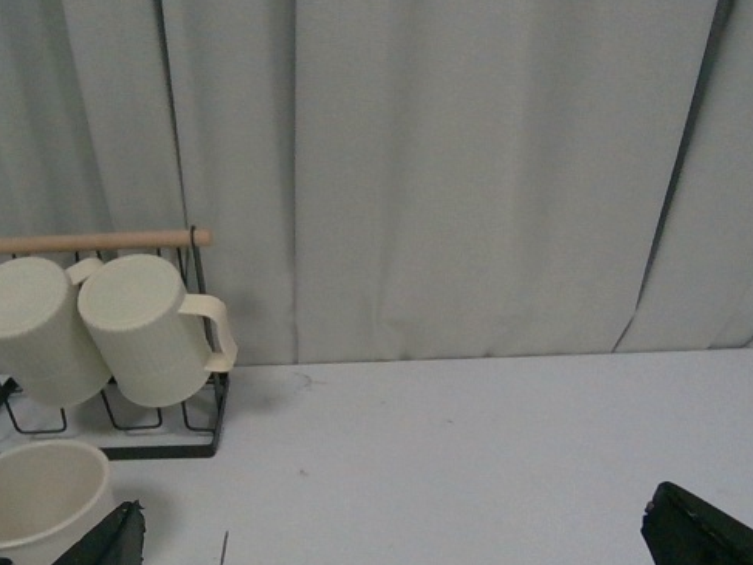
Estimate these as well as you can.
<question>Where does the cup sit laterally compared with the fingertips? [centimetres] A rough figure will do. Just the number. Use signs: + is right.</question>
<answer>-20</answer>
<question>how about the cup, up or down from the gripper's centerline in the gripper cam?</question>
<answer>down</answer>
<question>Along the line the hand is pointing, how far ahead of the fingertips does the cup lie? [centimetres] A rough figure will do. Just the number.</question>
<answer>23</answer>
